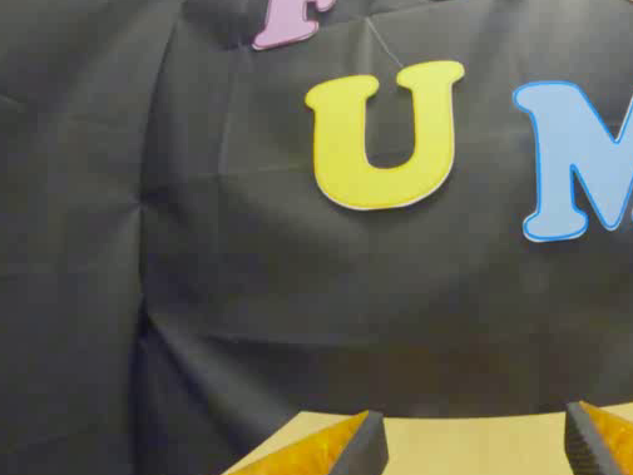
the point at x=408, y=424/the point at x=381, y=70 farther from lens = point at x=381, y=70
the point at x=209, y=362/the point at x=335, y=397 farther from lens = point at x=209, y=362
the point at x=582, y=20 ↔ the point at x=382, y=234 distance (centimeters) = 77
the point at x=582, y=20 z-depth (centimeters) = 69
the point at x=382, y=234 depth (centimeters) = 88
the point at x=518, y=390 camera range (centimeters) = 76
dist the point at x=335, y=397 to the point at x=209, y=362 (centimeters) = 39
